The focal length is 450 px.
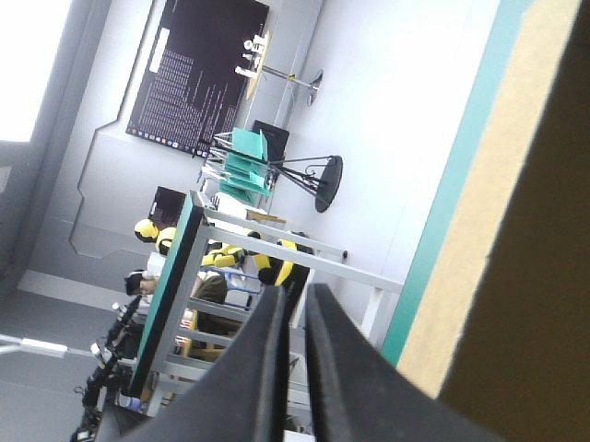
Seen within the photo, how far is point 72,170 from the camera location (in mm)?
5680

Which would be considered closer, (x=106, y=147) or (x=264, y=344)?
(x=264, y=344)

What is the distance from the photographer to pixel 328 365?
0.080 meters

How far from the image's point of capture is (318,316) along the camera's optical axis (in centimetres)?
9.7

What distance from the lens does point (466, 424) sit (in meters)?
0.060

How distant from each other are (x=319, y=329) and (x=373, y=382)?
0.069 feet

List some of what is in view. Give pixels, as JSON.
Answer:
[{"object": "brown board", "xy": [516, 230]}]

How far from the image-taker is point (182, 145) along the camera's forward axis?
587.1 centimetres

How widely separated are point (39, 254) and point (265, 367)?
6.522m

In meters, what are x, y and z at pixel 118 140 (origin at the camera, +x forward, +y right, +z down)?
(5.716, -2.153, -0.721)

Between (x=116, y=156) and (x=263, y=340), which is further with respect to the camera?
(x=116, y=156)

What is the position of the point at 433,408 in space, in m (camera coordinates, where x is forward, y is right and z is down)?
(0.066, 0.020, 0.030)

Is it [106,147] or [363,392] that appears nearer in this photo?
[363,392]

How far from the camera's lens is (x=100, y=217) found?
5808mm

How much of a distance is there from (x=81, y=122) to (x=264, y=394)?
6.189 metres

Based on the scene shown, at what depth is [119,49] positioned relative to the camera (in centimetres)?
559.6

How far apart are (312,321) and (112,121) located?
19.946ft

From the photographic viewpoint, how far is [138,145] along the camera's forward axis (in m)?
5.762
